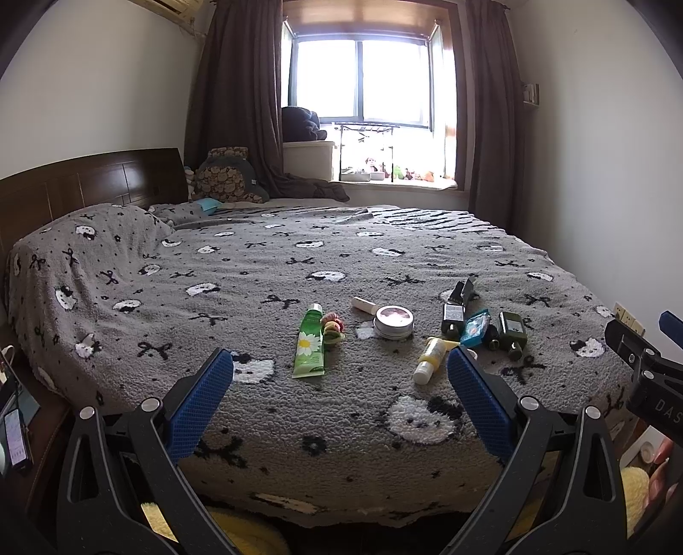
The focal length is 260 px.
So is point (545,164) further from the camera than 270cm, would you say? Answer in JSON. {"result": false}
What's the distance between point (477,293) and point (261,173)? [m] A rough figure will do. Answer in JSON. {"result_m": 1.66}
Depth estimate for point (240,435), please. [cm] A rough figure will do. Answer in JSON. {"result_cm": 25}
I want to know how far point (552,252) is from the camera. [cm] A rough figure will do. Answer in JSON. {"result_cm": 139}
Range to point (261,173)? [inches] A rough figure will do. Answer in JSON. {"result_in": 68}
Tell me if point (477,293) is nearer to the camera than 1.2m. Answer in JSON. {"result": true}
